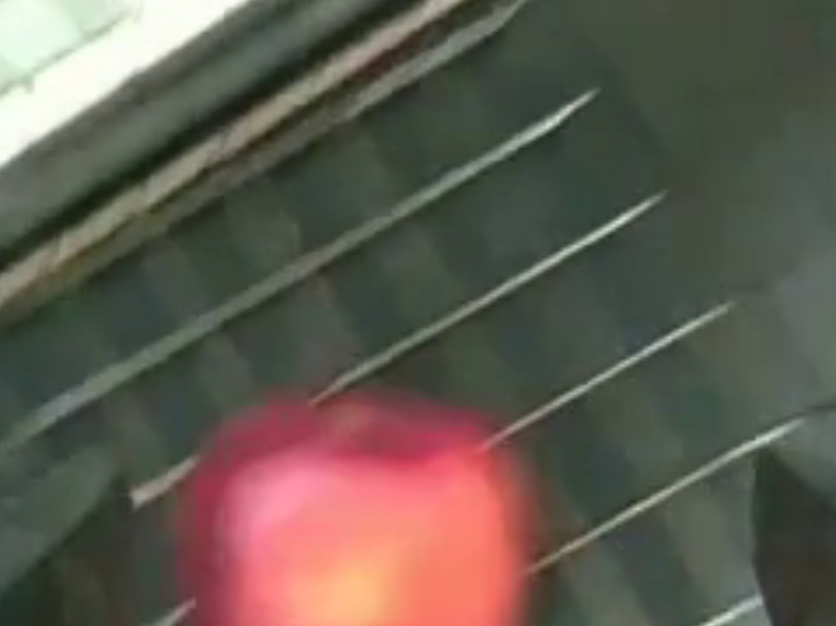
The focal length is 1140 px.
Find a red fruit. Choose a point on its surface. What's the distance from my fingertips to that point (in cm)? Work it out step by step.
Where the fingertips would meet: pixel (450, 495), depth ≈ 11.0 cm
Red fruit: pixel (355, 498), depth ≈ 19.4 cm
Ahead = object depth − fingertip depth = 19.4 − 11.0 = 8.4 cm
Right of the fingertips ≈ -0.9 cm
Down from the fingertips ≈ 1.5 cm
Straight-line distance = √(ahead² + right² + down²) = √(8.4² + (-0.9)² + 1.5²) = 8.6 cm
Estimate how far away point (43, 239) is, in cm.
27.6
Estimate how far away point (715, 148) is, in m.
0.258
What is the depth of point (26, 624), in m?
0.079
